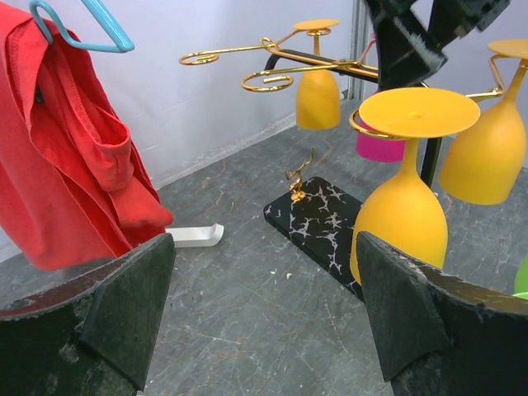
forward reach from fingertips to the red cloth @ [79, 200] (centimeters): 12.2
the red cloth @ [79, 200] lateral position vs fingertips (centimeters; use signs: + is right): -18.5
